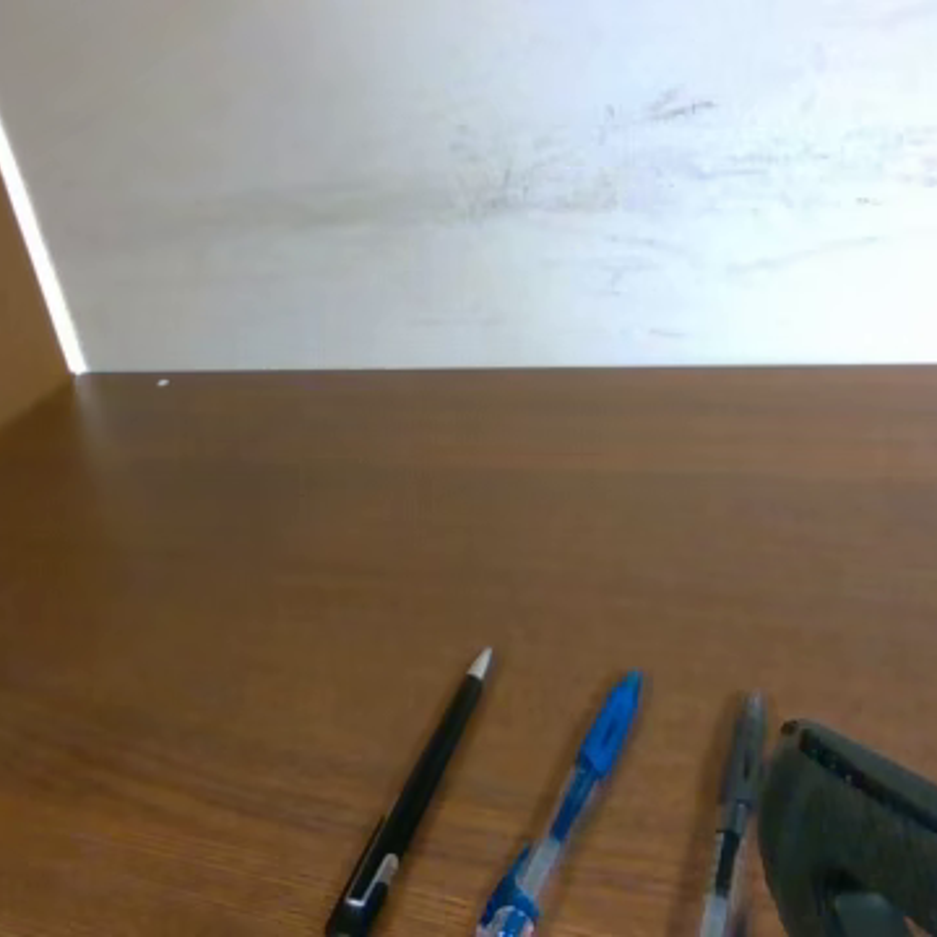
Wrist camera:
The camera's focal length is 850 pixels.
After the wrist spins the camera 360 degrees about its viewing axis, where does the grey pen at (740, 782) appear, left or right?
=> right
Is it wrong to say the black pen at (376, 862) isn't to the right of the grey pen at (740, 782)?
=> no
